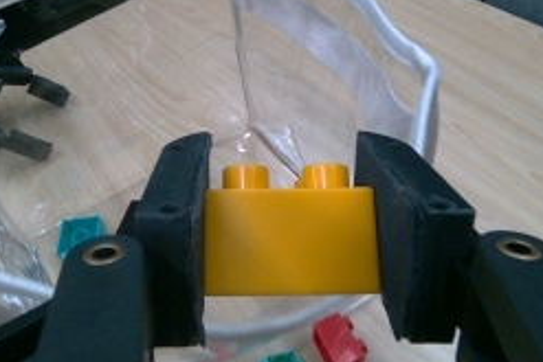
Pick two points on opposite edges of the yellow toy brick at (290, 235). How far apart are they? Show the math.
True size ≈ 1.9 cm
Opposite edges: (290, 190), (292, 295)
Size in the image = √((292 - 290)² + (295 - 190)²) = 105 px
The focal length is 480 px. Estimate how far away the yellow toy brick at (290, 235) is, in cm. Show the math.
Distance = focal length · true size / size in the image = 480 · 1.9 / 105 = 8.7 cm
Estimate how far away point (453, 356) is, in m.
0.30
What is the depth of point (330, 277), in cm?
8.8
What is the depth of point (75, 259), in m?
0.07
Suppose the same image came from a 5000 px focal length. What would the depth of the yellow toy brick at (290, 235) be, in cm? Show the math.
Distance = focal length · true size / size in the image = 5000 · 1.9 / 105 = 90.5 cm
